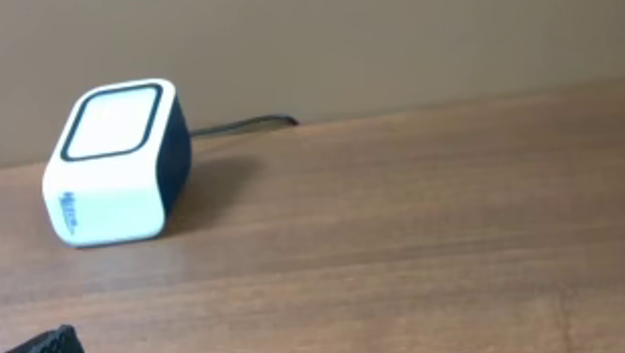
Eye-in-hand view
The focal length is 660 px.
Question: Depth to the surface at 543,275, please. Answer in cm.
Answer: 37.6 centimetres

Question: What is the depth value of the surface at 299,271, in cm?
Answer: 43.8 centimetres

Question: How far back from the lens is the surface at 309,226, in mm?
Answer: 482 millimetres

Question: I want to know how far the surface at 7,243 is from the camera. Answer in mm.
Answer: 565 millimetres

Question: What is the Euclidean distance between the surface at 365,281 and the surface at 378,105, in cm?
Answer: 25.7 centimetres

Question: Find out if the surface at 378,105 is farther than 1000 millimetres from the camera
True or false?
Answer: False

